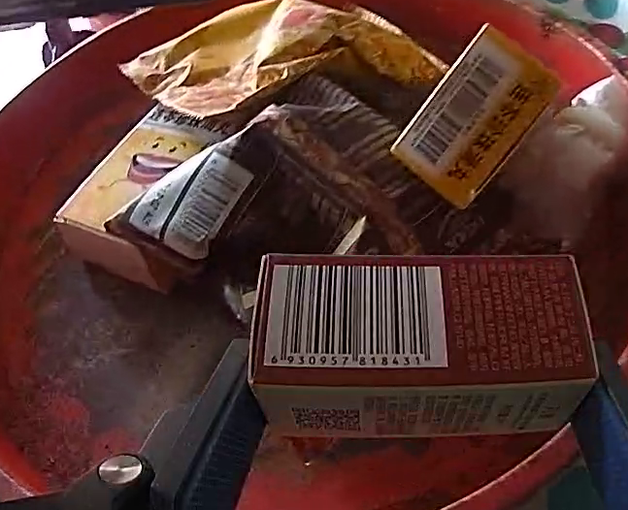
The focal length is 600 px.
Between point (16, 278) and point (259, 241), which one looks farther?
point (16, 278)

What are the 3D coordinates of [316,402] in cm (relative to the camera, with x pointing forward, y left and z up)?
(10.4, 0.0, -2.6)

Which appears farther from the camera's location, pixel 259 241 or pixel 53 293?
pixel 53 293

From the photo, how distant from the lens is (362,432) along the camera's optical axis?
0.115 meters

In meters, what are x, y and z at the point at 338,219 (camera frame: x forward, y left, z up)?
(0.188, -0.008, 0.011)

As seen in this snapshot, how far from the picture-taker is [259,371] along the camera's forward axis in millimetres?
102

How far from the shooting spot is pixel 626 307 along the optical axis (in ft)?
0.616

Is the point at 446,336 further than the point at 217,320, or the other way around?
the point at 217,320

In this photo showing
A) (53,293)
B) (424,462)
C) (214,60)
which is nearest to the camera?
(424,462)

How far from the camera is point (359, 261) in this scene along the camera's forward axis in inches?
4.38

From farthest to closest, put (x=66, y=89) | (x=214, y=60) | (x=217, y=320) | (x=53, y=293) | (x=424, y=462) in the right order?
(x=66, y=89)
(x=214, y=60)
(x=53, y=293)
(x=217, y=320)
(x=424, y=462)

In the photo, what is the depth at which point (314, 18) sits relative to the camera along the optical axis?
0.242 m

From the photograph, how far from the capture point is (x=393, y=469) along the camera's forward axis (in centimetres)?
17.7

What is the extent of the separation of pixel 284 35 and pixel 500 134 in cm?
11.2

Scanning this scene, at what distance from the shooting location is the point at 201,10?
340mm

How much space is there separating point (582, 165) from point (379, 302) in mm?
136

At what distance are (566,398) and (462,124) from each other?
10.0 centimetres

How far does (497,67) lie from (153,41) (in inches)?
9.56

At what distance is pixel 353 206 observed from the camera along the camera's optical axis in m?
0.185

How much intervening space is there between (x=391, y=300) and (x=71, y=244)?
7.18 inches

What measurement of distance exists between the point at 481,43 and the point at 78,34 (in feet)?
4.416

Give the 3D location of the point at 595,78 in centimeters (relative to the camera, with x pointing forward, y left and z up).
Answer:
(24.5, -12.9, 8.1)

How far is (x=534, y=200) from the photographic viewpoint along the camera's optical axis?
20.9 cm
